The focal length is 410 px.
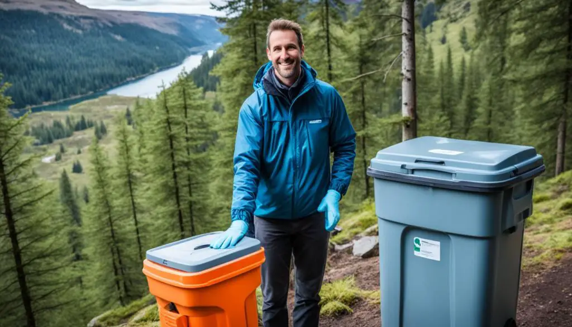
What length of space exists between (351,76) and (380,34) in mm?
3452

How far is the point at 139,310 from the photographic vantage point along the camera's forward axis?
927 centimetres

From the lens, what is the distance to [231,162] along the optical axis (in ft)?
49.3

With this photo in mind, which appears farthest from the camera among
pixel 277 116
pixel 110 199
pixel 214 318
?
pixel 110 199

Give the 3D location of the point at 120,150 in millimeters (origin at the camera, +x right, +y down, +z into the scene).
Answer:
(-8541, -691, 21000)

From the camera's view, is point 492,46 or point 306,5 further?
point 492,46

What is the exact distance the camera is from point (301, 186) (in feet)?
8.68

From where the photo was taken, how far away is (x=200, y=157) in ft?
58.8

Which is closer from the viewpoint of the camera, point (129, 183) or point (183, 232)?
point (183, 232)

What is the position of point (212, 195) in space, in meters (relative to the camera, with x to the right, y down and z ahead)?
(-3.81, 1.65, 21.14)

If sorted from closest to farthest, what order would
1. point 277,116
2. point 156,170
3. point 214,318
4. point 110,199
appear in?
point 214,318
point 277,116
point 156,170
point 110,199

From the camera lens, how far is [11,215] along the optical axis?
557 inches

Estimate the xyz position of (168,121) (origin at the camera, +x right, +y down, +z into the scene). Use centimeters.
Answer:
(-487, -174, 1694)

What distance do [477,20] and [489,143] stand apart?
9.06 metres

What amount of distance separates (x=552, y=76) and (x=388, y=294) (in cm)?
1318

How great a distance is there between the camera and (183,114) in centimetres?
1781

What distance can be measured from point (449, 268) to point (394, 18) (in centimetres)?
785

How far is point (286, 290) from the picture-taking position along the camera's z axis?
2.85 meters

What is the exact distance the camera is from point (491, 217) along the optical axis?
233 centimetres

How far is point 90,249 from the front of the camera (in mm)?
22500

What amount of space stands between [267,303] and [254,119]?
49.8 inches

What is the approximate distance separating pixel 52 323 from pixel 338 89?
15.8 m

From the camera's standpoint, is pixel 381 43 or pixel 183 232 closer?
pixel 381 43
